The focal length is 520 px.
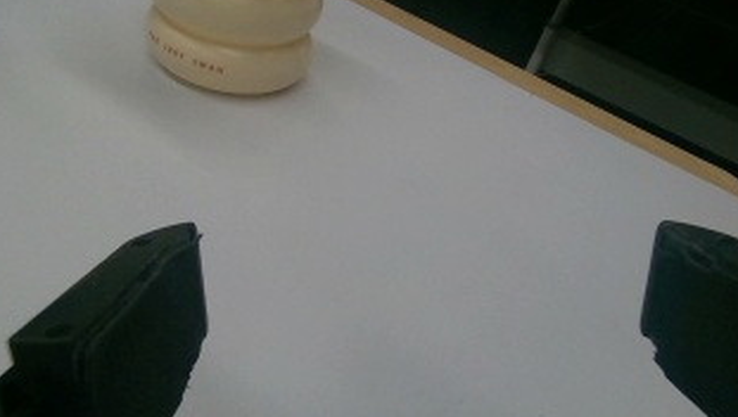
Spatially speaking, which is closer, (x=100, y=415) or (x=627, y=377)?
(x=100, y=415)

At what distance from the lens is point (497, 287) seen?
25.2 cm

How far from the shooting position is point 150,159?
0.256 meters

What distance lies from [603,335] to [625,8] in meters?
1.631

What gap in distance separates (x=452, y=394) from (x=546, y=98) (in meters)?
0.365

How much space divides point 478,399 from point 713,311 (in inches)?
5.47

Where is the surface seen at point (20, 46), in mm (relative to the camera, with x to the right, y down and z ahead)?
(-202, -94, 301)

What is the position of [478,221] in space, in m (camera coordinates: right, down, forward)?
(0.061, 0.007, 0.289)

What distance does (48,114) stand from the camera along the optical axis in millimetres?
262

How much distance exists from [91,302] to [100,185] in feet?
0.619

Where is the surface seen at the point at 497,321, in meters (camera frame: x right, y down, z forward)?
(0.059, 0.052, 0.235)

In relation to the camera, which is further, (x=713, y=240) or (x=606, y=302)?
(x=606, y=302)

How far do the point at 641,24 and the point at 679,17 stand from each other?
0.102m

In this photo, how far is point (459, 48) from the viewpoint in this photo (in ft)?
1.754

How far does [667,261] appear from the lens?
0.085 metres

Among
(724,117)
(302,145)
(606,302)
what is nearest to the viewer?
(606,302)

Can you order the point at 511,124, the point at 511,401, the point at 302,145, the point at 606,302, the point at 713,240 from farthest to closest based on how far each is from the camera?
1. the point at 511,124
2. the point at 302,145
3. the point at 606,302
4. the point at 511,401
5. the point at 713,240

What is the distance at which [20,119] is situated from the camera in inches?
10.01

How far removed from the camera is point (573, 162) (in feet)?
1.218

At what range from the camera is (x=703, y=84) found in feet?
5.114

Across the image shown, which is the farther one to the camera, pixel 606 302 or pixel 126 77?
pixel 126 77

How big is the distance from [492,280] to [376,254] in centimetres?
6.0

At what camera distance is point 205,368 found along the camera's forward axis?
18.3 centimetres
